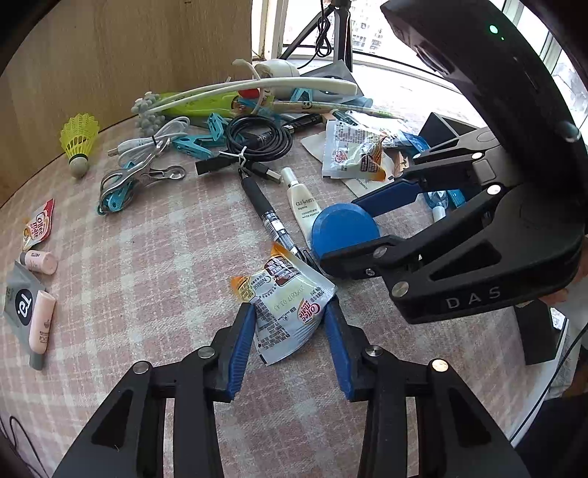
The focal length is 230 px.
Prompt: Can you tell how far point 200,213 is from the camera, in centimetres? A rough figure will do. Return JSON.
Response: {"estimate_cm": 16}

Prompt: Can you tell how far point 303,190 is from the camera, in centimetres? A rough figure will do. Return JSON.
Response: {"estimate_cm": 17}

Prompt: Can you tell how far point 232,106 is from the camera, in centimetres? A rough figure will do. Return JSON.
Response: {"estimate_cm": 21}

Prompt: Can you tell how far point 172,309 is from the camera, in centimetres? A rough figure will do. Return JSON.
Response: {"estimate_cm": 13}

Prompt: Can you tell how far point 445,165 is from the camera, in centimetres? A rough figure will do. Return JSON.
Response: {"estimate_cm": 11}

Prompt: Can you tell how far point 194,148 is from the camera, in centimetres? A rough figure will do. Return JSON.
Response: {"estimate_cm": 18}

